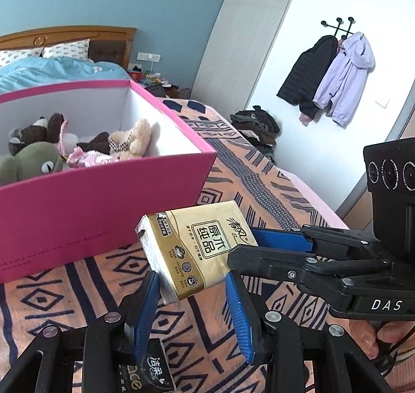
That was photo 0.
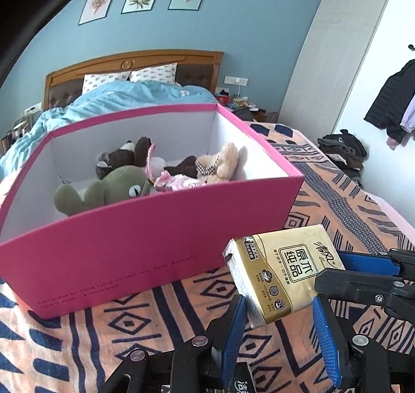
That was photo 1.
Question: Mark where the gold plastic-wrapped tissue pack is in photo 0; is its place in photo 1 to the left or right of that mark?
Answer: right

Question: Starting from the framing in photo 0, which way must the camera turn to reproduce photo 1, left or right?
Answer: left

